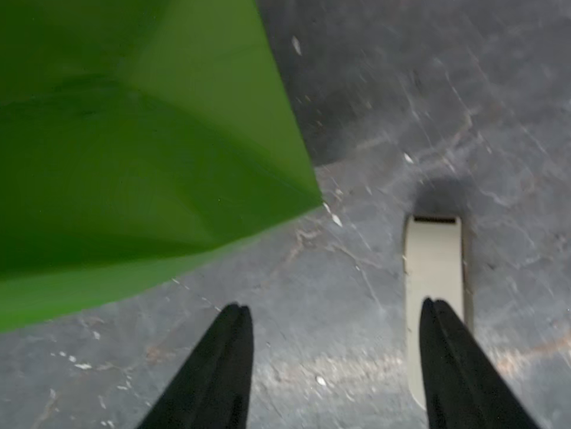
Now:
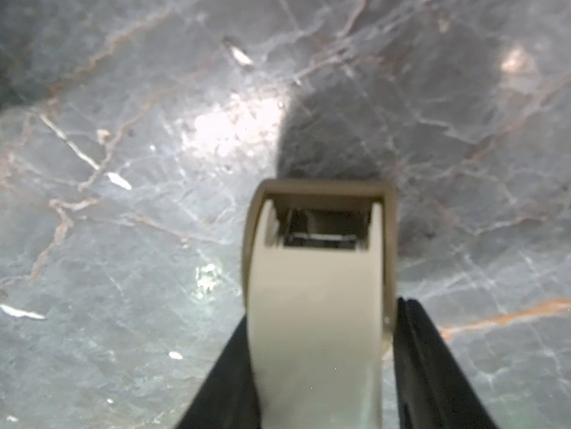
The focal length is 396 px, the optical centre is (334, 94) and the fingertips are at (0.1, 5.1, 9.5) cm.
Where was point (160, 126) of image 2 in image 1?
[366, 190]
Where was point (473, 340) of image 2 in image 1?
[529, 370]
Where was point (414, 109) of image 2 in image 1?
[479, 187]
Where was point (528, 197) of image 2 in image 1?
[540, 242]
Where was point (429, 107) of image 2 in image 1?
[485, 186]
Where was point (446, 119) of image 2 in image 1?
[493, 192]
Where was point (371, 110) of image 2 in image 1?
[461, 186]
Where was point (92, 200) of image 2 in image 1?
[318, 232]
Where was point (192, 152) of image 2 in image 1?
[377, 204]
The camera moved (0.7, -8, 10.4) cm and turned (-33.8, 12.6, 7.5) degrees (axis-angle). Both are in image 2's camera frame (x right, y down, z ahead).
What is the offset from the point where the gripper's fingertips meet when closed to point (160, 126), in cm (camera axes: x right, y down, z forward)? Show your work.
Match in image 1: (366, 190)
Lens distortion: small
Without the rotation = (366, 190) rotated by (33.8, -12.6, -7.5) degrees = (272, -51)
Disparity in y = -51 - 126 = -177 px
Pixels from centre = -51 - 94 = -145 px
Depth = (focal length × move down - pixels from centre × move ahead) / disparity = (396 × (-8) - (-145) × 10.4) / (-177) = (-3168 - (-1508)) / (-177) = -1660 / (-177) = 9.4 cm
Right of the camera = (x - centre x) × depth / focal length = (160 - 334) × 9.4 / 396 = -4.1 cm
Down from the camera = (y - centre y) × depth / focal length = (126 - 94) × 9.4 / 396 = 0.8 cm
Offset = (right, down, depth) - fingertips = (-4.1, 0.8, 9.4) - (0.1, 5.1, 9.5) = (-4.2, -4.3, -0.1) cm
Between the fingers? no
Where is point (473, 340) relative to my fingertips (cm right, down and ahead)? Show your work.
Match in image 1: (529, 370)
Lens distortion: small
Without the rotation = (529, 370) rotated by (33.8, -12.6, -7.5) degrees = (419, 78)
Disparity in y = 78 - 340 = -262 px
Pixels from centre = 78 - 94 = -16 px
Depth = (focal length × move down - pixels from centre × move ahead) / disparity = (396 × (-8) - (-16) × 10.4) / (-262) = (-3168 - (-166.4)) / (-262) = -3001.6 / (-262) = 11.5 cm
Right of the camera ≈ 4.0 cm
Down from the camera ≈ 6.7 cm
Offset = (right, down, depth) - fingertips = (4.0, 6.7, 11.5) - (0.1, 5.1, 9.5) = (3.9, 1.6, 2.0) cm
Between the fingers? no
